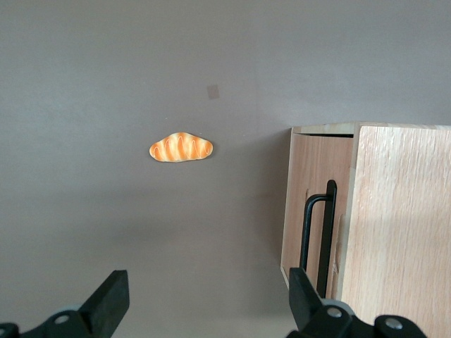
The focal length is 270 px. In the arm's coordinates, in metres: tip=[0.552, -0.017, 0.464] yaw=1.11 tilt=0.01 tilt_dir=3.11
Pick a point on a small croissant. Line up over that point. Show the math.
Small croissant: at (180, 147)
Where the gripper would land: (222, 164)
Error right in the picture ~ -0.085 m
Error up in the picture ~ 0.041 m
Picture right, in the arm's axes = (cos(yaw), sin(yaw)) = (cos(1.11), sin(1.11)) = (0.445, 0.896)
Picture up, in the arm's axes = (-sin(yaw), cos(yaw)) = (-0.896, 0.445)
Move = error right * picture right + error up * picture up = -0.085 * (0.445, 0.896) + 0.041 * (-0.896, 0.445) = (-0.075, -0.058) m
New position = tip + move = (0.552, -0.017) + (-0.075, -0.058) = (0.477, -0.075) m
Distance to move = sqrt((-0.075)**2 + (-0.058)**2) = 0.095 m
Lined up to begin with (within 0.02 m)? 0.095 >= 0.02, so no
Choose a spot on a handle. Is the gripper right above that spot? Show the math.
Handle: at (329, 197)
Where the gripper would land: (222, 164)
Error right in the picture ~ 0.145 m
Error up in the picture ~ -0.012 m
Picture right, in the arm's axes = (cos(yaw), sin(yaw)) = (cos(1.11), sin(1.11)) = (0.445, 0.896)
Picture up, in the arm's axes = (-sin(yaw), cos(yaw)) = (-0.896, 0.445)
Move = error right * picture right + error up * picture up = 0.145 * (0.445, 0.896) + (-0.012) * (-0.896, 0.445) = (0.075, 0.125) m
New position = tip + move = (0.552, -0.017) + (0.075, 0.125) = (0.627, 0.108) m
Distance to move = sqrt(0.075**2 + 0.125**2) = 0.146 m
Lined up (within 0.02 m)? 0.146 >= 0.02, so no
